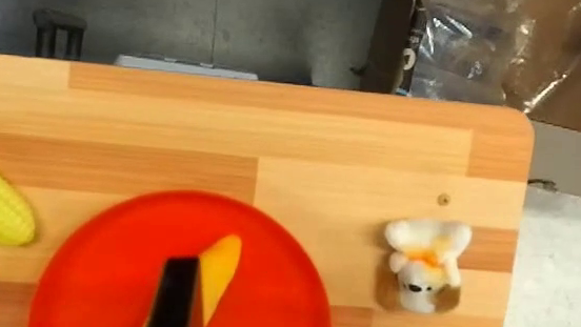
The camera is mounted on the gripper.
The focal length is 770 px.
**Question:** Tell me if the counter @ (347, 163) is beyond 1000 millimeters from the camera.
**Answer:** nope

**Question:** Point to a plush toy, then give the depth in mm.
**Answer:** (429, 264), 447 millimeters

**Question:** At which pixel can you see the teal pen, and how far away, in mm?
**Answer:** There isn't a teal pen in this view.

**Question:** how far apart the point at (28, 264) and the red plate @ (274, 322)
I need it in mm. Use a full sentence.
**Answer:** Measured in 3D, the distance from the point at (28, 264) to the red plate @ (274, 322) is 153 millimeters.

